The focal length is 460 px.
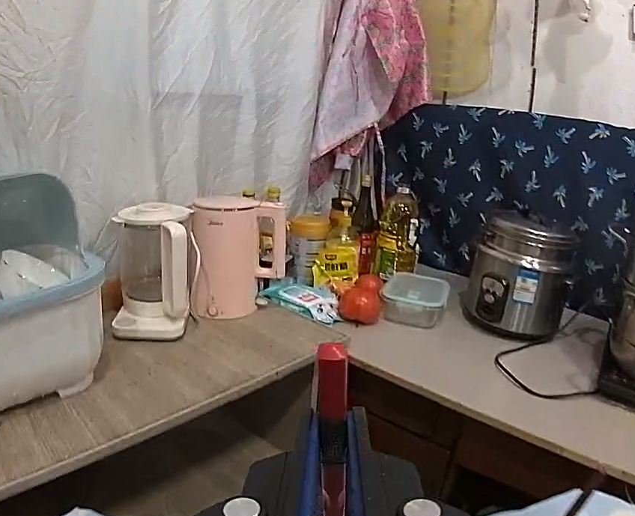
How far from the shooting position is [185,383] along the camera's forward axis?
68.2cm

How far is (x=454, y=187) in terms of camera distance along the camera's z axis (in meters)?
1.334

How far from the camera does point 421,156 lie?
4.556 ft

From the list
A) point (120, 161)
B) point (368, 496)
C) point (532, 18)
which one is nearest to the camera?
point (368, 496)

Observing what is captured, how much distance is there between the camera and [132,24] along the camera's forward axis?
2.488 ft

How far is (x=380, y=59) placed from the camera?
1222 millimetres

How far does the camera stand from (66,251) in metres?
0.668

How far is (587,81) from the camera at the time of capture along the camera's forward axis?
107.8 cm

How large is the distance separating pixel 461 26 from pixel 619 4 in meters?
0.516

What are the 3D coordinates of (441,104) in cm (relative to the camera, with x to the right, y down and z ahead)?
(36.5, -46.5, 129.6)

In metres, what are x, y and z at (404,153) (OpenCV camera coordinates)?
(0.275, -0.335, 1.429)

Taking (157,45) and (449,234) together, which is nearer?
(157,45)

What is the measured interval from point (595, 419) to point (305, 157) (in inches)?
37.89

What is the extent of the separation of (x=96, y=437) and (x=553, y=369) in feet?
2.805

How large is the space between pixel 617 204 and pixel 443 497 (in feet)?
2.806

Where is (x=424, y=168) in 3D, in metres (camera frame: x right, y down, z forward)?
(0.329, -0.283, 1.394)

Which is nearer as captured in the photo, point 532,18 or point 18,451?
point 18,451

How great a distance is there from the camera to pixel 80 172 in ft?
2.581

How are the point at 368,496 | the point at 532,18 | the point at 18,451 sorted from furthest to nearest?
the point at 532,18 → the point at 18,451 → the point at 368,496

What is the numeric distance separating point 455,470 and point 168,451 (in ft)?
2.181

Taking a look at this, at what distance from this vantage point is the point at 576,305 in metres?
1.159

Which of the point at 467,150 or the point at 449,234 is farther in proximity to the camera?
the point at 449,234

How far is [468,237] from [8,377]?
4.065 feet
